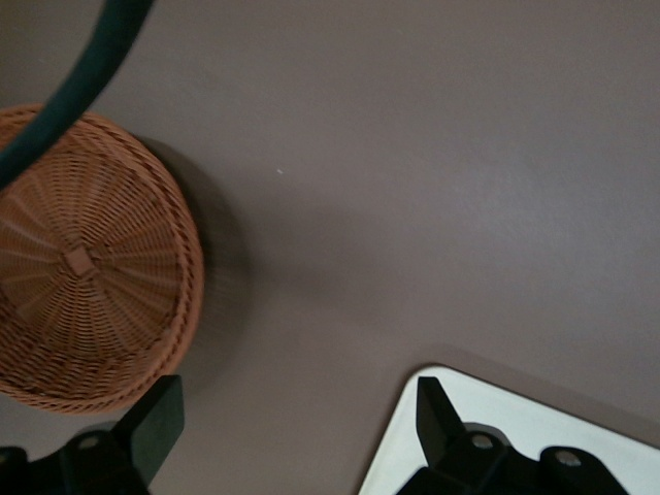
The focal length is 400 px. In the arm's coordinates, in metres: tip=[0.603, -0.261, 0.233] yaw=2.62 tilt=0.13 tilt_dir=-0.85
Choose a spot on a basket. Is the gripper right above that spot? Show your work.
Basket: pixel (101, 267)
Where the gripper would land: (348, 277)
Error right in the picture ≈ -0.250 m
Error up in the picture ≈ 0.011 m
Picture right, in the arm's axes = (cos(yaw), sin(yaw)) = (cos(2.62), sin(2.62)) = (-0.867, 0.498)
Picture up, in the arm's axes = (-sin(yaw), cos(yaw)) = (-0.498, -0.867)
Move = error right * picture right + error up * picture up = -0.250 * (-0.867, 0.498) + 0.011 * (-0.498, -0.867) = (0.211, -0.134) m
Goal = tip + move = (0.603, -0.261) + (0.211, -0.134) = (0.814, -0.395) m
Distance to move = sqrt(0.211^2 + (-0.134)^2) = 0.250 m
Lined up (within 0.02 m)? 0.250 >= 0.02, so no
